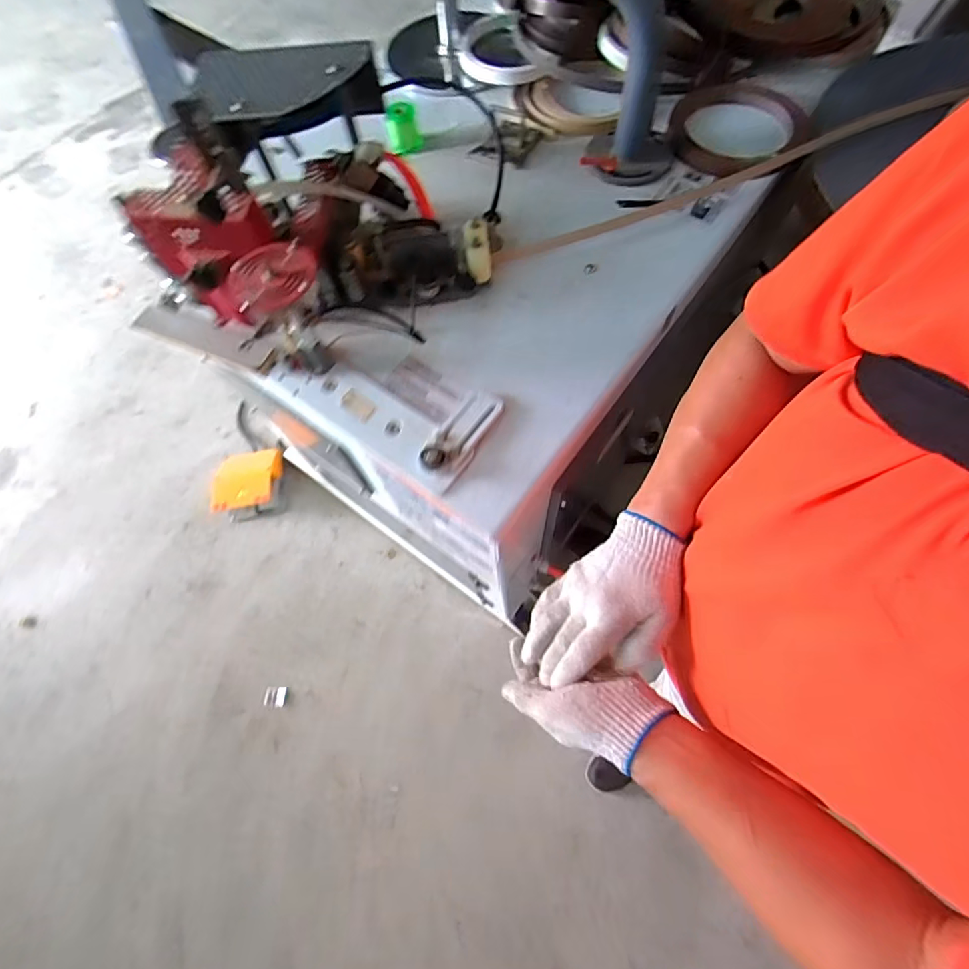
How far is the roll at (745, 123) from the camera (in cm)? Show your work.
Endpoints: (674, 156), (798, 105)
Physical size ≈ 24.6 cm
Size in the image = √((798 − 674)² + (156 − 105)²) = 134 px
Focal length ≈ 490 px
Distance = focal length × physical size / size in the image = 490 × 24.6 / 134 = 90.0 cm
